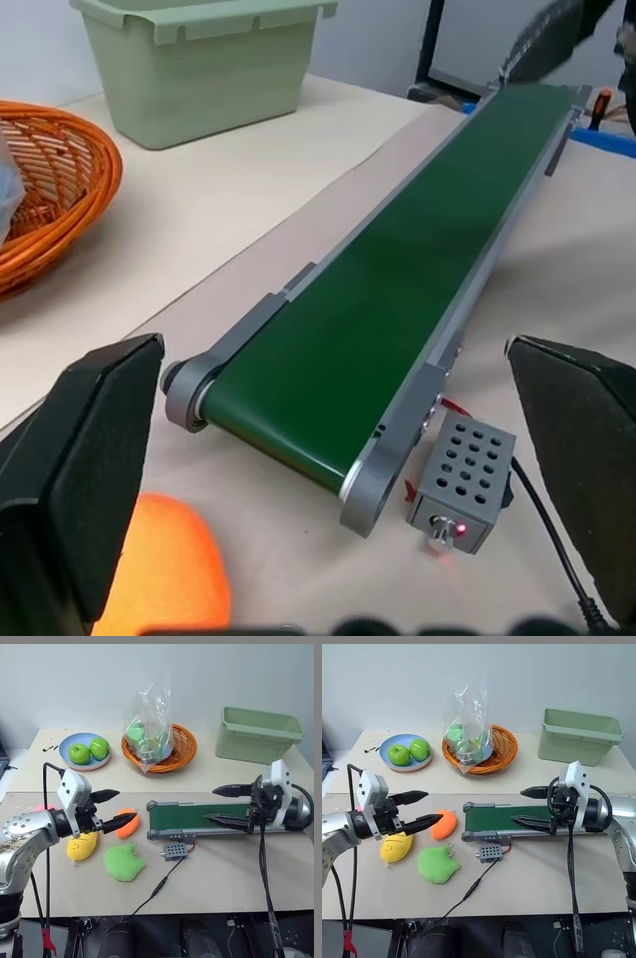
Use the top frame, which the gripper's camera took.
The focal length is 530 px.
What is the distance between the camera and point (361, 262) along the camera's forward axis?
0.337 meters

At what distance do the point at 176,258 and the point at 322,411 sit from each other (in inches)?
9.50

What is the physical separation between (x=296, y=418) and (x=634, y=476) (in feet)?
0.600

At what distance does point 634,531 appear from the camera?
2.73 inches

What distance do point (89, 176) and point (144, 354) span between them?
15.68 inches

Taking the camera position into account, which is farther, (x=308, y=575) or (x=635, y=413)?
(x=308, y=575)

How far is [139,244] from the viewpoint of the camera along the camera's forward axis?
44.2 centimetres

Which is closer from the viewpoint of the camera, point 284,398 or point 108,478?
point 108,478

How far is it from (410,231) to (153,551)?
0.851 feet

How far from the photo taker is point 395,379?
0.870 feet

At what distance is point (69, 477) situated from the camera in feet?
0.197

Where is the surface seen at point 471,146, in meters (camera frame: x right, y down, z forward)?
(0.143, -0.161, 0.496)

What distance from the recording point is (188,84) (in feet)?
1.819

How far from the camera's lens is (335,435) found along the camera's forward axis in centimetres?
23.8

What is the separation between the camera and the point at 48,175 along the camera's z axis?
0.456 metres

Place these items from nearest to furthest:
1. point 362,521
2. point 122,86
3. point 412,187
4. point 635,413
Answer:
point 635,413 → point 362,521 → point 412,187 → point 122,86

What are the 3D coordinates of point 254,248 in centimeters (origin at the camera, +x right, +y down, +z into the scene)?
(-5.5, -6.1, 45.6)

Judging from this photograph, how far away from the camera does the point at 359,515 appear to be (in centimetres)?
21.5

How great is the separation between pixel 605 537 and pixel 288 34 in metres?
0.668

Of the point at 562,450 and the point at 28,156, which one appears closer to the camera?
the point at 562,450

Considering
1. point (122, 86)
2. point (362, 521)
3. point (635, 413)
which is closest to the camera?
point (635, 413)

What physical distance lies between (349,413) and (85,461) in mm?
190

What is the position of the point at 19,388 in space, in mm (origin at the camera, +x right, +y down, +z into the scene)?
(-187, 45, 315)
